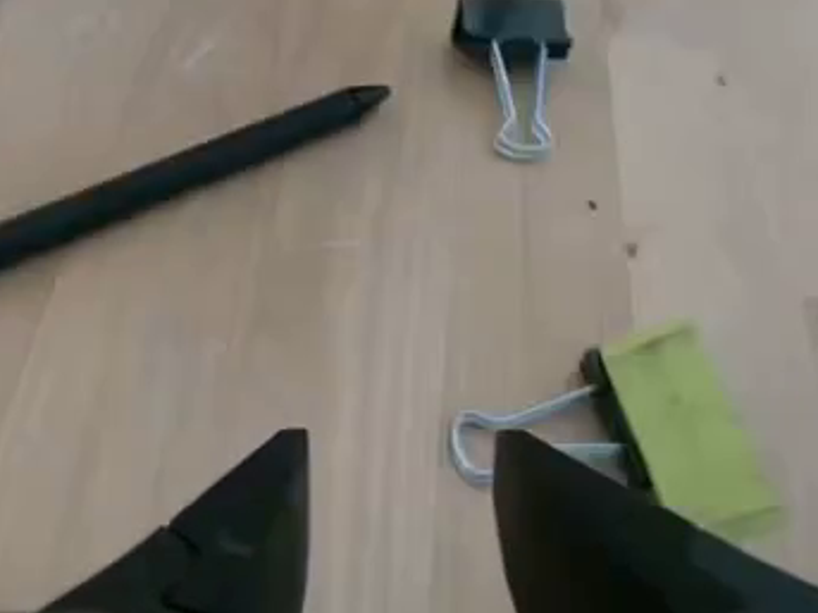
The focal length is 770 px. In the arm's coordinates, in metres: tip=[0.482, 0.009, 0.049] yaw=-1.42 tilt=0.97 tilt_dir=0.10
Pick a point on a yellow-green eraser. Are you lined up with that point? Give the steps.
Yellow-green eraser: at (685, 430)
Where the gripper would land if lowered vertically: (359, 574)
Error right in the picture ≈ 0.065 m
Error up in the picture ≈ 0.026 m
Picture right, in the arm's axes = (cos(yaw), sin(yaw)) = (cos(-1.42), sin(-1.42)) = (0.150, -0.989)
Picture up, in the arm's axes = (-sin(yaw), cos(yaw)) = (0.989, 0.150)
Move = error right × picture right + error up × picture up = 0.065 × (0.150, -0.989) + 0.026 × (0.989, 0.150) = (0.035, -0.060) m
New position = tip + move = (0.482, 0.009) + (0.035, -0.060) = (0.517, -0.051) m
Distance to move = √(0.035² + (-0.060)²) = 0.069 m
Lined up (within 0.02 m)? 0.069 ≥ 0.02, so no
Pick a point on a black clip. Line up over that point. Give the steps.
Black clip: at (509, 39)
Where the gripper would land if lowered vertically: (359, 574)
Error right in the picture ≈ 0.045 m
Error up in the picture ≈ 0.153 m
Picture right, in the arm's axes = (cos(yaw), sin(yaw)) = (cos(-1.42), sin(-1.42)) = (0.150, -0.989)
Picture up, in the arm's axes = (-sin(yaw), cos(yaw)) = (0.989, 0.150)
Move = error right × picture right + error up × picture up = 0.045 × (0.150, -0.989) + 0.153 × (0.989, 0.150) = (0.158, -0.022) m
New position = tip + move = (0.482, 0.009) + (0.158, -0.022) = (0.640, -0.013) m
Distance to move = √(0.158² + (-0.022)²) = 0.160 m
Lined up before moving (within 0.02 m)? 0.160 ≥ 0.02, so no
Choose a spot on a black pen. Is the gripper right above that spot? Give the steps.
Black pen: at (122, 199)
Where the gripper would land if lowered vertically: (359, 574)
Error right in the picture ≈ -0.057 m
Error up in the picture ≈ 0.088 m
Picture right, in the arm's axes = (cos(yaw), sin(yaw)) = (cos(-1.42), sin(-1.42)) = (0.150, -0.989)
Picture up, in the arm's axes = (-sin(yaw), cos(yaw)) = (0.989, 0.150)
Move = error right × picture right + error up × picture up = -0.057 × (0.150, -0.989) + 0.088 × (0.989, 0.150) = (0.078, 0.070) m
New position = tip + move = (0.482, 0.009) + (0.078, 0.070) = (0.560, 0.079) m
Distance to move = √(0.078² + 0.070²) = 0.105 m
Lined up (within 0.02 m)? 0.105 ≥ 0.02, so no
